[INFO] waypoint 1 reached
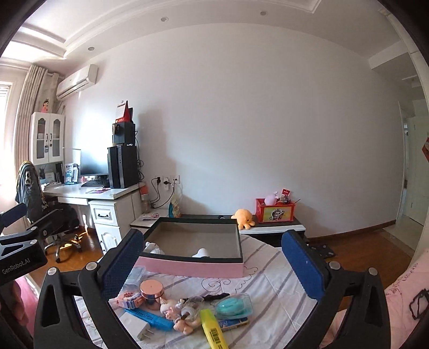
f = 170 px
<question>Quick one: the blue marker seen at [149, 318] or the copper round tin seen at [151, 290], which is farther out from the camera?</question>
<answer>The copper round tin is further away.</answer>
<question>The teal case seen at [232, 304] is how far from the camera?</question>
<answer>Looks like 0.23 metres.</answer>
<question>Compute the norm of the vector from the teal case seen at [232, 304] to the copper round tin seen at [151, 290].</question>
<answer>Just about 0.15 metres.</answer>
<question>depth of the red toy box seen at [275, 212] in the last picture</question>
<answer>Maybe 1.34 metres.</answer>
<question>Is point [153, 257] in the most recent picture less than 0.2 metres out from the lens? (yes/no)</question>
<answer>no</answer>
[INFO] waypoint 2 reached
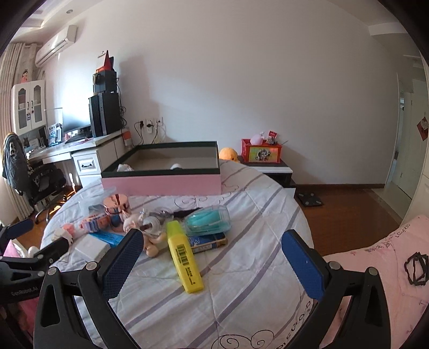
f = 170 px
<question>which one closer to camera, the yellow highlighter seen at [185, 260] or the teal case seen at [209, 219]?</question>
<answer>The yellow highlighter, by the look of it.</answer>
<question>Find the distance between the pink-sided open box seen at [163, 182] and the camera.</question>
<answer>Approximately 0.33 metres.</answer>
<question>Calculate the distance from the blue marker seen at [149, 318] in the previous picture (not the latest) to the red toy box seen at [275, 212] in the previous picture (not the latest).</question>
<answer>1.32 metres or so.</answer>
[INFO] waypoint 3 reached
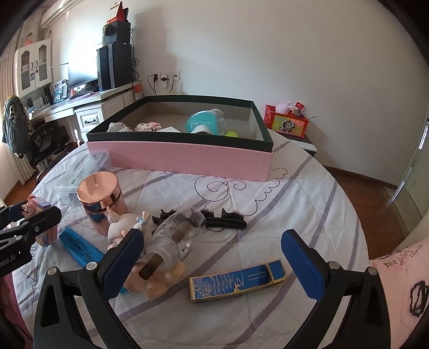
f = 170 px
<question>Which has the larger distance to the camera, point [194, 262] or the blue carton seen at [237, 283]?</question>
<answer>My answer is point [194, 262].</answer>
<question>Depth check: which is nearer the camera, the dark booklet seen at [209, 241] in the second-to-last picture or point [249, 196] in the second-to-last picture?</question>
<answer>The dark booklet seen at [209, 241] in the second-to-last picture.</answer>
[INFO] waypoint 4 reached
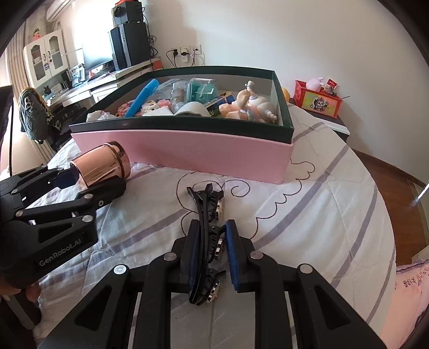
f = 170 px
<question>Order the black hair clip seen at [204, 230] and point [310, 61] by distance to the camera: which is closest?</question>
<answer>That's the black hair clip seen at [204, 230].</answer>
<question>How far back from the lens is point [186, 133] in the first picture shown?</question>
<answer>Looks like 1.50 metres.</answer>
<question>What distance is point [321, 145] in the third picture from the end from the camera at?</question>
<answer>Roughly 1.50 metres from the viewpoint.</answer>
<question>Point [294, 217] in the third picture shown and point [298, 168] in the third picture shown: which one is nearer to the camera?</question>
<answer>Point [294, 217] in the third picture shown is closer to the camera.</answer>
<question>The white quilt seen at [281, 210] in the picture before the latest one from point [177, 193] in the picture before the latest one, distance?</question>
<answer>Around 0.13 metres, point to point.</answer>
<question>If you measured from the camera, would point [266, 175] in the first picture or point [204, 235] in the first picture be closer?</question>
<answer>Should be point [204, 235] in the first picture.</answer>
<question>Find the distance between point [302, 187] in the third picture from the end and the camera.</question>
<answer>1.70 metres, roughly.</answer>
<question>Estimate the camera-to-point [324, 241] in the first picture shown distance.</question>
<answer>I'd say 1.53 metres.</answer>
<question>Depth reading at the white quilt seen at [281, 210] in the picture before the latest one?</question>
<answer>Its depth is about 0.18 metres.</answer>
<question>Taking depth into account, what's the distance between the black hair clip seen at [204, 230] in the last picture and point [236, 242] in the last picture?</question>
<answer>Close to 0.03 metres.</answer>
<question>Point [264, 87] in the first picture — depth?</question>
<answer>Looks like 1.37 metres.</answer>
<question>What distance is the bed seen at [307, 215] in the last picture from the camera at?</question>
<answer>Roughly 0.12 metres.</answer>
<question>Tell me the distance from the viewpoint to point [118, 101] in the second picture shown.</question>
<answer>It's roughly 1.23 metres from the lens.</answer>
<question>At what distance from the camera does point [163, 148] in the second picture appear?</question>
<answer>0.53 metres from the camera.</answer>
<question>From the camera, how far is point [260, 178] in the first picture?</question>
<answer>Around 1.51 metres.</answer>
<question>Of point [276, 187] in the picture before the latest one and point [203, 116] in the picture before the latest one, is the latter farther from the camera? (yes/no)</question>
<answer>yes</answer>
